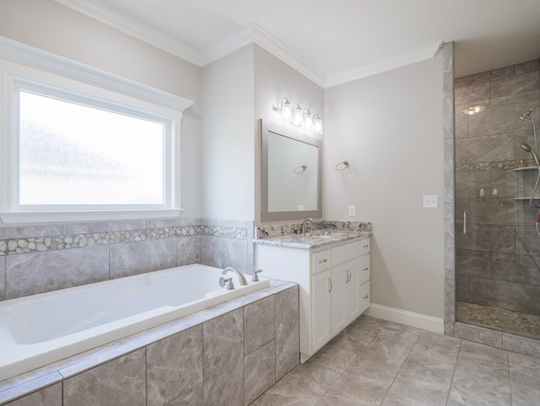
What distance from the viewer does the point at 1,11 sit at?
1672 millimetres

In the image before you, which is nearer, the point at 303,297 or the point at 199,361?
the point at 199,361

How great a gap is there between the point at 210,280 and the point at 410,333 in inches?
72.2

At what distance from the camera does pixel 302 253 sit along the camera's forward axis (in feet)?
7.02

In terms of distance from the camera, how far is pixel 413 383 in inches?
75.9

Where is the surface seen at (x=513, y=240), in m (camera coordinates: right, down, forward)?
(2.48, 0.38, 3.10)

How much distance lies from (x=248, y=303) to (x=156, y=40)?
2227 mm

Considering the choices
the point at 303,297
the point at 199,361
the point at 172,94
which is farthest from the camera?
the point at 172,94

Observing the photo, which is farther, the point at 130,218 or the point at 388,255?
the point at 388,255

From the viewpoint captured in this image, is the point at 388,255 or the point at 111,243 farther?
the point at 388,255

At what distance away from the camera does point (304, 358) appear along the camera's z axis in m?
2.12

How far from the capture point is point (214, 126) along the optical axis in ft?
8.89

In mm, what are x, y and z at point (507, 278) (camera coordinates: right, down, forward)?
(2442, 774, 3133)

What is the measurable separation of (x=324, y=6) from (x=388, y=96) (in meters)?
1.21

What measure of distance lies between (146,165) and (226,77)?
106 centimetres

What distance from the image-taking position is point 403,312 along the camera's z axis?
9.42 feet

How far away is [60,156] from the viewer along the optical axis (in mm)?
1970

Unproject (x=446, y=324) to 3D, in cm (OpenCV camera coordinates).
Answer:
(154, 107, 264)

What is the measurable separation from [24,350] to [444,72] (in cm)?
341

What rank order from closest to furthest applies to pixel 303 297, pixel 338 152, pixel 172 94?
pixel 303 297 < pixel 172 94 < pixel 338 152

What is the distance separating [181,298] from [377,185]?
2157 mm

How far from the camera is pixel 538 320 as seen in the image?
9.18ft

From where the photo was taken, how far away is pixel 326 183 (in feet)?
11.0
